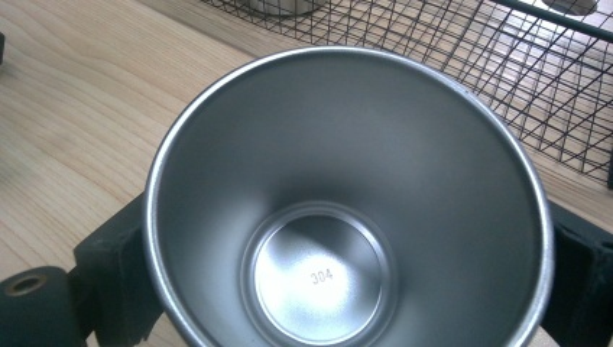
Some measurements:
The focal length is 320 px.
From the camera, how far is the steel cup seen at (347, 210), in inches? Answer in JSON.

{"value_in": 4.6}

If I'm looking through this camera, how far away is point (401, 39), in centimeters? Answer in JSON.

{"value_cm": 24.5}

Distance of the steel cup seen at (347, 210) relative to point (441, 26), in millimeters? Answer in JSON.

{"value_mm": 218}

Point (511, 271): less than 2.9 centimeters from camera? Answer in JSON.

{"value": false}

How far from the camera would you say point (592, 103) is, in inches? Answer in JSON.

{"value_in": 8.7}

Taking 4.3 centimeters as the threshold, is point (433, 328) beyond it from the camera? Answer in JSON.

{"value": true}

